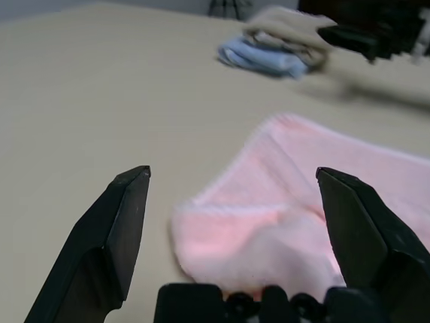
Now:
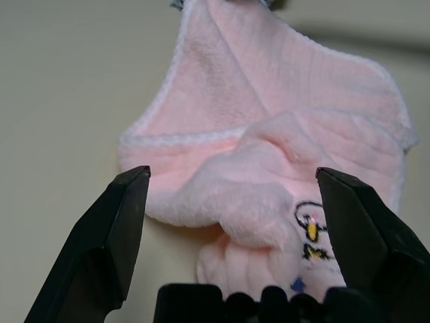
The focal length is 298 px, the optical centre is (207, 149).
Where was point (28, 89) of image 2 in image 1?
[85, 127]
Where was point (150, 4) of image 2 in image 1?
[197, 54]
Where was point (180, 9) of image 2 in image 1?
[225, 65]
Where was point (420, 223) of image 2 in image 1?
out of view
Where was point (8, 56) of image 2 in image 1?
[69, 94]
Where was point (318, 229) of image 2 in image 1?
hidden
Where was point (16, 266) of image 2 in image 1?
hidden
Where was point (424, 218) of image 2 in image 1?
out of view
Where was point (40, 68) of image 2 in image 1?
[96, 108]
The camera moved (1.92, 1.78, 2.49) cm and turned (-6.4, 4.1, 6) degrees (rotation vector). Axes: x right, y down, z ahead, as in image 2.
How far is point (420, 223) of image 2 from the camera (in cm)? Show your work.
Match in image 1: out of view, so can't triangulate
Estimated depth ~ 19.7 cm
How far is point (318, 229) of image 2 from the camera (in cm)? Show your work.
Match in image 1: hidden, so can't triangulate
Estimated depth ~ 17.3 cm
